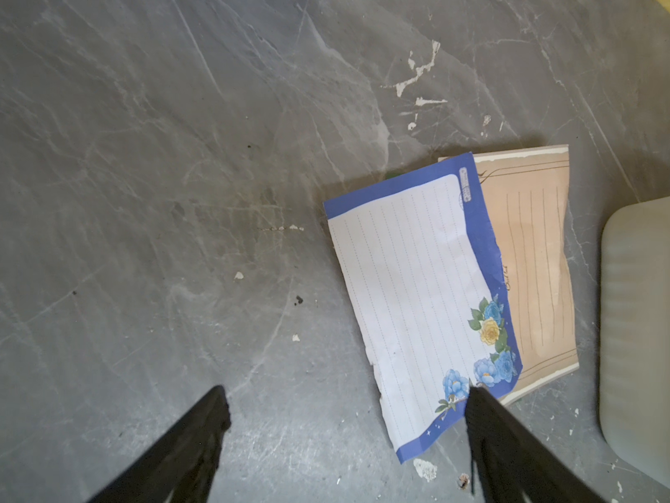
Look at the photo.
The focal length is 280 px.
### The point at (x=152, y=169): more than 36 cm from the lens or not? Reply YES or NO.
NO

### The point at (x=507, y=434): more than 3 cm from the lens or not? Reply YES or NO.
YES

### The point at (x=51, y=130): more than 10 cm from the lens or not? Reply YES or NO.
YES

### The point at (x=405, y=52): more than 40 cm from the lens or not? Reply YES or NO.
NO

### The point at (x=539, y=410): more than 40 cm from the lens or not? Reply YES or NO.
NO

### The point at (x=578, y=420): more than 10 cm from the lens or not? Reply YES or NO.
YES

